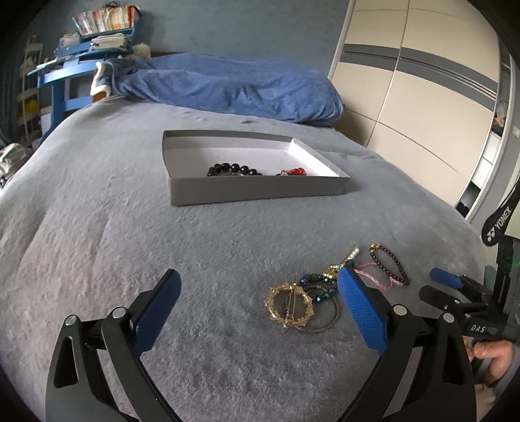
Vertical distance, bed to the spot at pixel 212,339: 0.0 in
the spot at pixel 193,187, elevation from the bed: 1.0 in
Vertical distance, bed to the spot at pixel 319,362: 0.0 in
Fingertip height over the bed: 1.4 in
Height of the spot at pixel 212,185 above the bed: 1.0 in
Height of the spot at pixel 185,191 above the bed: 0.8 in
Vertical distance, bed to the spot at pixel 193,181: 1.3 in
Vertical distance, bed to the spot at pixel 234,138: 0.9 in
